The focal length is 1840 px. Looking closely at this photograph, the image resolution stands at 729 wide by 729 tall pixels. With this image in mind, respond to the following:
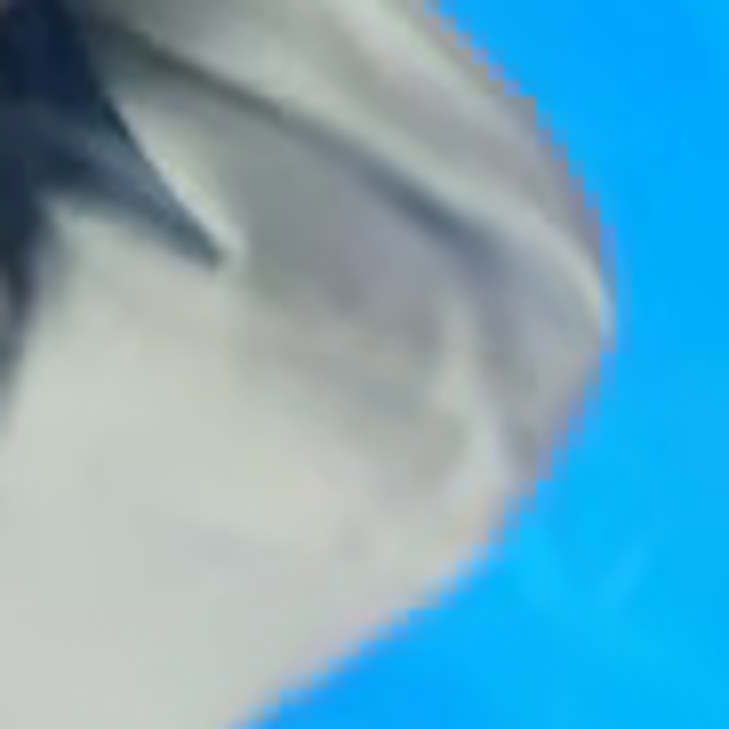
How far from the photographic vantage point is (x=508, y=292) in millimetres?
291

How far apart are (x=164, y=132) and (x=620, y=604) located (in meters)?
0.105

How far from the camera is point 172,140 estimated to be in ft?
0.955

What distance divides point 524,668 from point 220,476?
59 millimetres

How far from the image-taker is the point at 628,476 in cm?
29.4

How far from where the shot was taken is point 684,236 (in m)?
0.287

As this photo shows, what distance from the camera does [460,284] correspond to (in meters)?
0.292

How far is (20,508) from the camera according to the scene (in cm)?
30.3

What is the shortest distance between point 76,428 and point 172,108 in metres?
0.053

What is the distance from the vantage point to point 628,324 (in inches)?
11.41

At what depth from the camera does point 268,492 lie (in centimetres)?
29.9

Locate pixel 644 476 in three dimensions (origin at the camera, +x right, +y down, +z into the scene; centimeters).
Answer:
(4.4, 1.8, 29.3)

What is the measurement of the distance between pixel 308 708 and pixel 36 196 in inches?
3.77

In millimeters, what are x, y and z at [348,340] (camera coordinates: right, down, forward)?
(-3, -4, 293)

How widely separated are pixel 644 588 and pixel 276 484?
62mm

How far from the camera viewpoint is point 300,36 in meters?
0.286

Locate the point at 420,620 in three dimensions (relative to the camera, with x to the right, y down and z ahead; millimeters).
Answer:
(9, 42, 302)

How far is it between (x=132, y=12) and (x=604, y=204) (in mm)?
78
